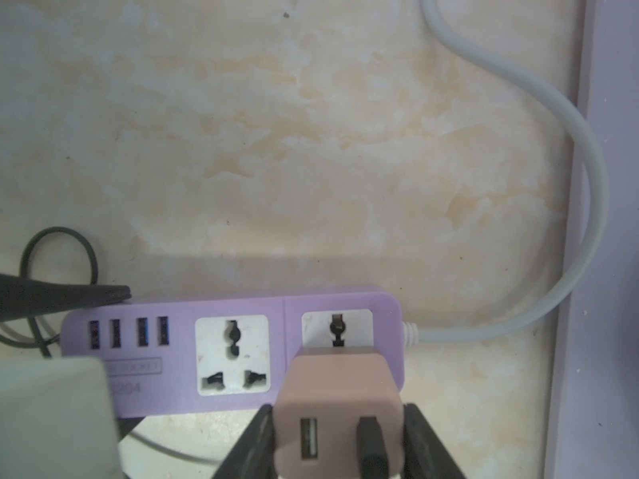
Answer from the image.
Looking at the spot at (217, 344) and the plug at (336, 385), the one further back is the spot at (217, 344).
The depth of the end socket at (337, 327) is 119mm.
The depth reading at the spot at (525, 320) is 145mm.
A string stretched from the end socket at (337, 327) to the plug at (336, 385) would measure 36mm.
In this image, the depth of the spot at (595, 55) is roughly 148mm.
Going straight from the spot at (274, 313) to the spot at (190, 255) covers 68mm.
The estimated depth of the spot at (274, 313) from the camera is 121mm.
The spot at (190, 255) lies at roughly 157mm from the camera.
